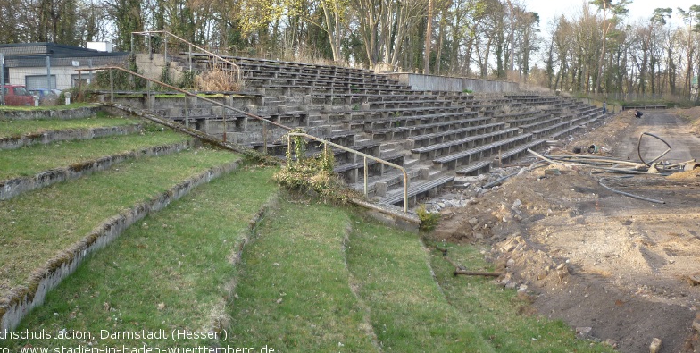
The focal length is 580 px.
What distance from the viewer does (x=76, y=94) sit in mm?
12679

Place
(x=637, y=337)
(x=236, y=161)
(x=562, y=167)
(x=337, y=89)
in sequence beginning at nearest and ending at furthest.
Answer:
(x=637, y=337), (x=236, y=161), (x=562, y=167), (x=337, y=89)

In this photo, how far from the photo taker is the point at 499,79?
44.2 meters

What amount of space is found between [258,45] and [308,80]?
46.1 ft

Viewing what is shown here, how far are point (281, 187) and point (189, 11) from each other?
2653 centimetres

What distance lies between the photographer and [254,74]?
1992 centimetres

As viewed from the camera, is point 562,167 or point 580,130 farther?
point 580,130

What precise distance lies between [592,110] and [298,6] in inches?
1282

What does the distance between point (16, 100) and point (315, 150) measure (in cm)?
853

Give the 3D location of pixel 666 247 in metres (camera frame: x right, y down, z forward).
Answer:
(4.87, 1.08, 8.91)

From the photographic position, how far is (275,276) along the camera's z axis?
6.35 metres

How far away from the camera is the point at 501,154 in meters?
22.1

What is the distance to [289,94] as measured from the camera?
729 inches

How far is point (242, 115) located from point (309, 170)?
12.3 ft

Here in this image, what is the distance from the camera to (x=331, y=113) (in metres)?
17.4

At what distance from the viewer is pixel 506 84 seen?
42.9 meters

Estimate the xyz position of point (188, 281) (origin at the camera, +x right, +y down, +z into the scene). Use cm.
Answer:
(-149, 97, 540)

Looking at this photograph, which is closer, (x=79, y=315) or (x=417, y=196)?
(x=79, y=315)

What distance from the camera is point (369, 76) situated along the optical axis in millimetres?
27949

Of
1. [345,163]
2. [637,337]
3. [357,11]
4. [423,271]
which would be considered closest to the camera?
[637,337]

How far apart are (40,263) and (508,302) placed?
556 centimetres

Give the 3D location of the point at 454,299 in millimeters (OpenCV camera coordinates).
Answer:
(1374, 1626, 7677)

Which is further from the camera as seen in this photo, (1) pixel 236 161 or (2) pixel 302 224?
(1) pixel 236 161
